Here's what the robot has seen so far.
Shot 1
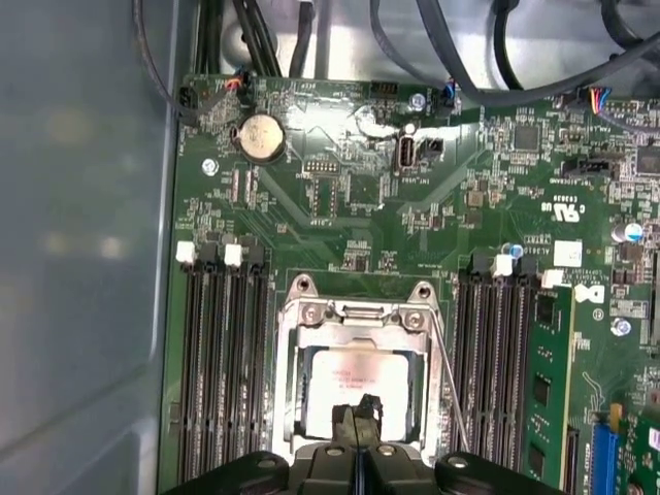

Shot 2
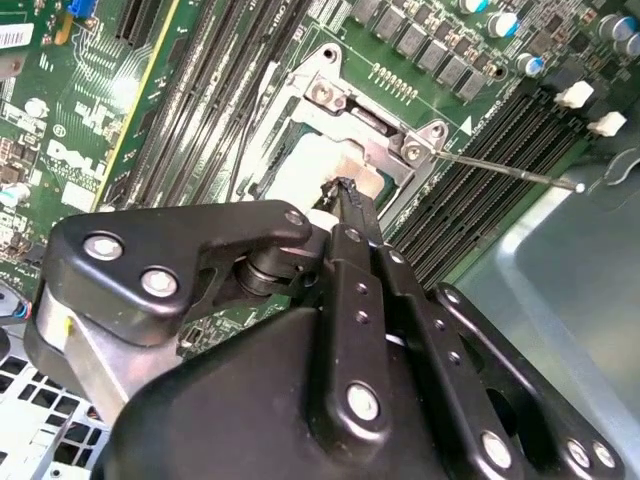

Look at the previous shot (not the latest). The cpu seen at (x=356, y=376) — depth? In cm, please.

18.3 cm.

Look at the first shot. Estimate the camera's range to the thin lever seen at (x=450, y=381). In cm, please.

18.9 cm.

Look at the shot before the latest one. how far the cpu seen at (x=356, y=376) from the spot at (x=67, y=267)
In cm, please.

12.1 cm.

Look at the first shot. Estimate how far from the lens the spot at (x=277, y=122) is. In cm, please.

18.7 cm.

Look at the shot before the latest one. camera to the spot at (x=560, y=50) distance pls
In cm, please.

20.6 cm.

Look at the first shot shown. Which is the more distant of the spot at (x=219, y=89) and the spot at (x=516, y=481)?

The spot at (x=219, y=89).

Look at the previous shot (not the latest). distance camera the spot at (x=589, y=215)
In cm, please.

19.2 cm.

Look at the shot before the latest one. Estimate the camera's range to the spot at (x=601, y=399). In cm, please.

19.1 cm.

